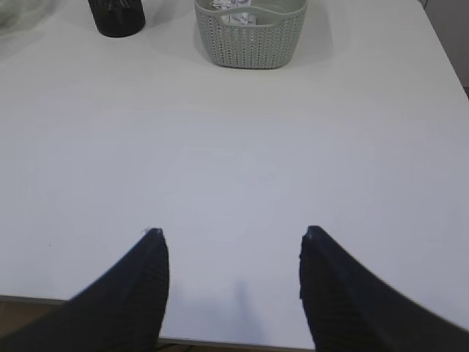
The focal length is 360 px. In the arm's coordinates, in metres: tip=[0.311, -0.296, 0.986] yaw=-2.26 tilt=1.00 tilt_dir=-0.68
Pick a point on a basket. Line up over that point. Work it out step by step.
Basket: pixel (250, 40)
Going straight down, the gripper lands at: (231, 332)
Error right in the image ≈ 0.031 m
Error up in the image ≈ 0.347 m
Image right, in the arm's axes = (cos(yaw), sin(yaw)) = (cos(-2.26), sin(-2.26)) = (-0.636, -0.772)
Image up, in the arm's axes = (-sin(yaw), cos(yaw)) = (0.772, -0.636)
Move = error right × image right + error up × image up = 0.031 × (-0.636, -0.772) + 0.347 × (0.772, -0.636) = (0.248, -0.245) m
New position = tip + move = (0.311, -0.296) + (0.248, -0.245) = (0.559, -0.541) m
Distance to move = √(0.248² + (-0.245)²) = 0.349 m
Lined up already (within 0.02 m)? 0.349 ≥ 0.02, so no
